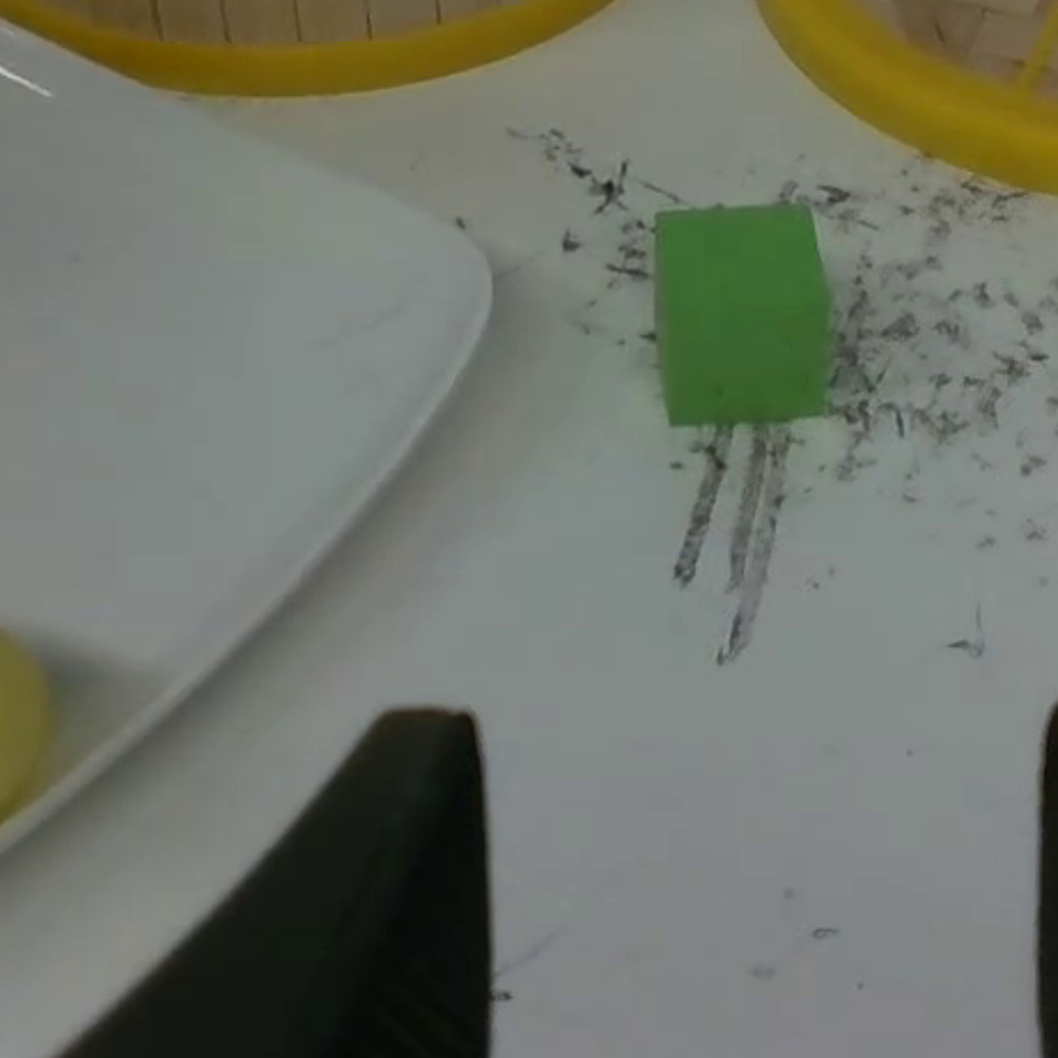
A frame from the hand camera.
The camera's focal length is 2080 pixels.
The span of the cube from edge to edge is 0.037 m.
